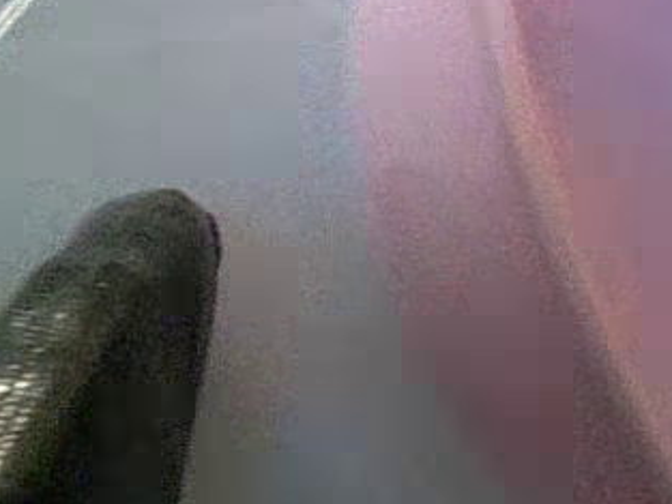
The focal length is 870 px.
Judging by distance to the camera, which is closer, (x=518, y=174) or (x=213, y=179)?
(x=518, y=174)

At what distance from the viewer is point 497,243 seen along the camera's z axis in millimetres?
74

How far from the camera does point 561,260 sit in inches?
2.61

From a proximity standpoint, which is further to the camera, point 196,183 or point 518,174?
point 196,183

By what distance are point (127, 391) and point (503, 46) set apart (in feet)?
0.13

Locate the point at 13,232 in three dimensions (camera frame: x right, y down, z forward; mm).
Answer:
(-35, -2, 98)

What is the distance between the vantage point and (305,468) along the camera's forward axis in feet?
0.34

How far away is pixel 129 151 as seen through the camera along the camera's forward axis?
111 mm

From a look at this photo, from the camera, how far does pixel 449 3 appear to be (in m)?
0.07

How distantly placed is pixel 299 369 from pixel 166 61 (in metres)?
0.04

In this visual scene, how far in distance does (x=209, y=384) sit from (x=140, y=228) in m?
0.02

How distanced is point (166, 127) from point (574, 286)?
6.5 centimetres

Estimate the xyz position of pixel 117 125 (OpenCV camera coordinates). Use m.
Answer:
(-0.027, -0.016, 0.111)

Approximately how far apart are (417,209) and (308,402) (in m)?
0.03

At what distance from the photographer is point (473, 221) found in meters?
0.08

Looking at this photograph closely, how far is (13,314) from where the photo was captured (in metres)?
0.07

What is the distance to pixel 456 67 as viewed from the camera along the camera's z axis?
0.242ft

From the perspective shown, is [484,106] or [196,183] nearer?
[484,106]

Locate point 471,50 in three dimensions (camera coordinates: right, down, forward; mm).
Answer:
(11, -17, 72)

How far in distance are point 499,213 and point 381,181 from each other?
0.062 ft

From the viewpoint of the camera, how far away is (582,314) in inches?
2.67
